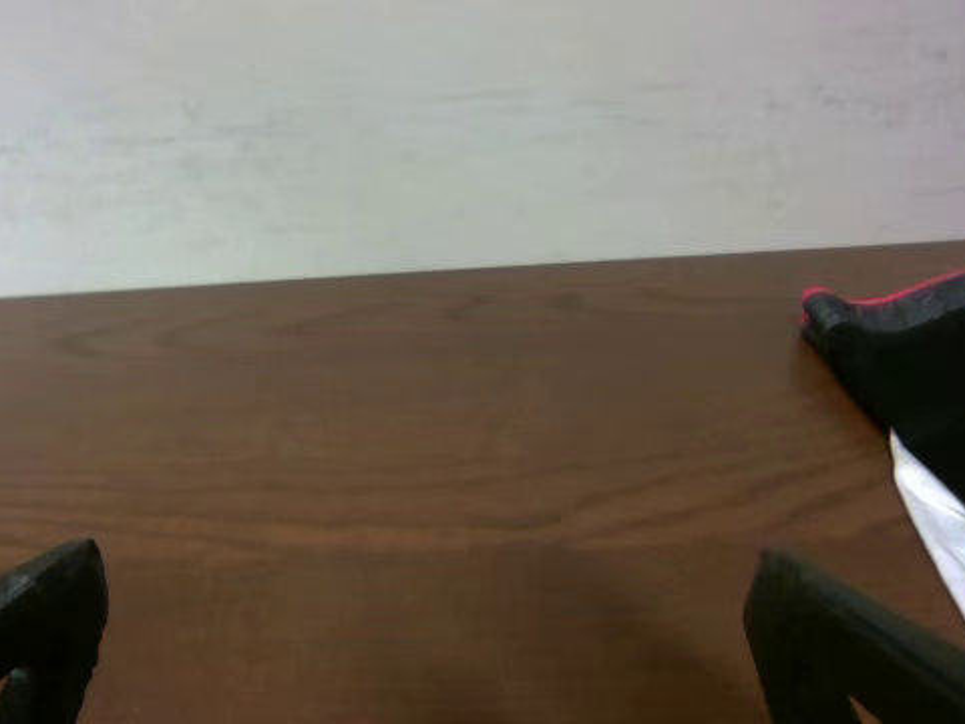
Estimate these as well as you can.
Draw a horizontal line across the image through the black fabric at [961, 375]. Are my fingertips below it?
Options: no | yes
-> yes
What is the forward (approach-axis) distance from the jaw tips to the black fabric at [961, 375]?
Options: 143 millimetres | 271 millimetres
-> 271 millimetres
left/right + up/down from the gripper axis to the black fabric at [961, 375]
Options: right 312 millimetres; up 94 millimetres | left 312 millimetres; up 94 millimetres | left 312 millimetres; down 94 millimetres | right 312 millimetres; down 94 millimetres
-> right 312 millimetres; down 94 millimetres
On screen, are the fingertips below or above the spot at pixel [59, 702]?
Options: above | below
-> above
